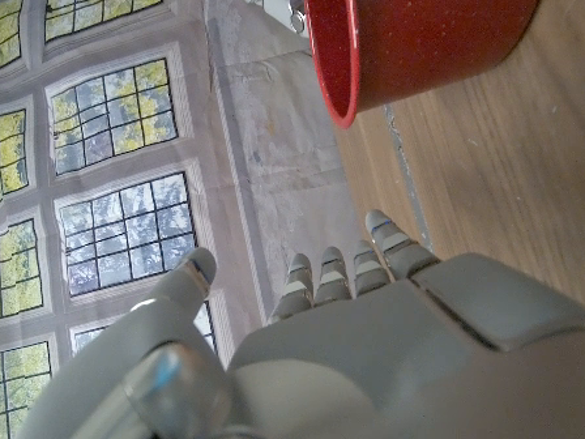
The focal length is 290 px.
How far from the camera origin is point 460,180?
19.6cm

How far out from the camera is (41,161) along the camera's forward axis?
570mm

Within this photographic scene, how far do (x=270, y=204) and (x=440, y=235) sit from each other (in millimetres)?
329

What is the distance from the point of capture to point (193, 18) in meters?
0.587

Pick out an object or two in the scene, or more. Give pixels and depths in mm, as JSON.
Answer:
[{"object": "cup", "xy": [419, 42], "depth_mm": 119}]

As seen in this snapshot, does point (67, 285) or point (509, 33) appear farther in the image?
point (67, 285)

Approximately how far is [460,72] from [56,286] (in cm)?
67.8

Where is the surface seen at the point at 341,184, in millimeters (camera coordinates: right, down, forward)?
(87, -56, 532)

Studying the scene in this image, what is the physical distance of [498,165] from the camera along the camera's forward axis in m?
0.159

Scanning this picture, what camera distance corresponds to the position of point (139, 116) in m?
0.557

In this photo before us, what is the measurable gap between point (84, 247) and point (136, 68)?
335mm

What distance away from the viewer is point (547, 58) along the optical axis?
0.394 feet

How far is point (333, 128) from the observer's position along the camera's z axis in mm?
537

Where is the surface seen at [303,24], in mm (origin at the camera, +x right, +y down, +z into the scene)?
(8, -138, 231)

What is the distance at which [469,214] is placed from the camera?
0.635ft

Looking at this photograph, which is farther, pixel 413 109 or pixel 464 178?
pixel 413 109

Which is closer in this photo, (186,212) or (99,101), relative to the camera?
(186,212)

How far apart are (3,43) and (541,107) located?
957 mm
